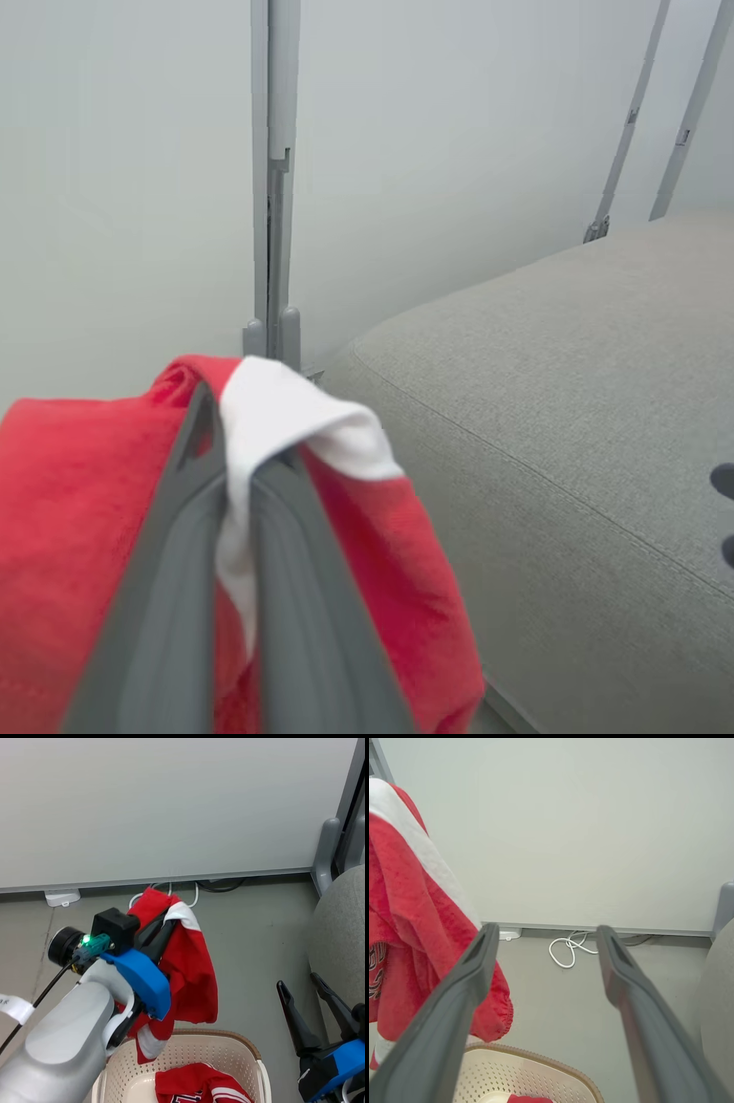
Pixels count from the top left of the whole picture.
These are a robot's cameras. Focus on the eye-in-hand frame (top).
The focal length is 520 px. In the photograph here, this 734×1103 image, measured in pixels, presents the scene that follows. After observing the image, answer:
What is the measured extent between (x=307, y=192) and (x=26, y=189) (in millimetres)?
411

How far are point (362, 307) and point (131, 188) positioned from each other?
522mm

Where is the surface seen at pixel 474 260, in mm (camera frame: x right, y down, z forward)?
(227, -233, 1192)

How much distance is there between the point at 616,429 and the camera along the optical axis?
46.4 centimetres

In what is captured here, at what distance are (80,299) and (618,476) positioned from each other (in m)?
0.590

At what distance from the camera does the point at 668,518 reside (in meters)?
0.405

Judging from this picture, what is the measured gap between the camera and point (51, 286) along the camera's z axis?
556mm

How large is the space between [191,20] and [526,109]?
0.724 meters

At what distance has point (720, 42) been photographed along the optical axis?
1193 millimetres

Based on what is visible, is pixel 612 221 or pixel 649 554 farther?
pixel 612 221

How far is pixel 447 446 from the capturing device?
0.490 meters

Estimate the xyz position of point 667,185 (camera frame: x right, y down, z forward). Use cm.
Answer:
(69.9, -43.3, 136.8)

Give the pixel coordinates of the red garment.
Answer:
(48, 539)

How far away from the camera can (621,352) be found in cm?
55.3

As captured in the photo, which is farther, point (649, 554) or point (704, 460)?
point (704, 460)

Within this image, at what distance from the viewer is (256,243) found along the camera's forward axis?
2.497ft

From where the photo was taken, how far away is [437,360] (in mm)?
550

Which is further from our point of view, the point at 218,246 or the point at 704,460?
the point at 218,246
